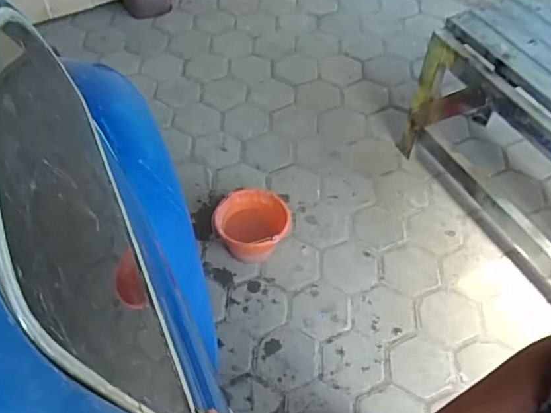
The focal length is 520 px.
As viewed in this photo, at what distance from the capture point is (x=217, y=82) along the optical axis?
232.1 cm

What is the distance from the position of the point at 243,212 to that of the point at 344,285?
1.349 ft

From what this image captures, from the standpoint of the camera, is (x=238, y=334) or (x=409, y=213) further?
(x=409, y=213)

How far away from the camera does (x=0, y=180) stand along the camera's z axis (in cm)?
33.4

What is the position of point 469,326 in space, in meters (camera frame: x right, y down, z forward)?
(0.603, 0.375, 1.620)

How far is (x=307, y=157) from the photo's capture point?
2.050 meters

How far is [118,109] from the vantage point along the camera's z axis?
3.705ft

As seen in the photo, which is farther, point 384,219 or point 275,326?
point 384,219

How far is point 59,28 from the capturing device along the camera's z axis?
2523 mm

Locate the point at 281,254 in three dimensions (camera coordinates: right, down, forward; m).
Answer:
(0.020, 0.170, 1.790)

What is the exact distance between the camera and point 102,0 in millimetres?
2495

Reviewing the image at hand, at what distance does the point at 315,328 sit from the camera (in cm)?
161.5

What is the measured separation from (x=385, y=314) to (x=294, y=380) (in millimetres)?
370

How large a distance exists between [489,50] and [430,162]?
44.2 centimetres

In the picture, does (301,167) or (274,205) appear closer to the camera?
(274,205)

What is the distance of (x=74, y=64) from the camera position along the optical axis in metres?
1.089

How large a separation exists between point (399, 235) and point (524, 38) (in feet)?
2.231

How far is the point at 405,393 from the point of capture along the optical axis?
1.475 metres

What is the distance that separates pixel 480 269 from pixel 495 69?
616 mm

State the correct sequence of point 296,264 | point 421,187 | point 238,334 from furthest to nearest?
point 421,187, point 296,264, point 238,334

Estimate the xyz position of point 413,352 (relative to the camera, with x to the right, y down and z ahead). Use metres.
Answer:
(0.421, 0.447, 1.569)

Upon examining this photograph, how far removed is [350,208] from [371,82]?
667 millimetres

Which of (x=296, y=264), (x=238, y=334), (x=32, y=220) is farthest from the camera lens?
(x=296, y=264)
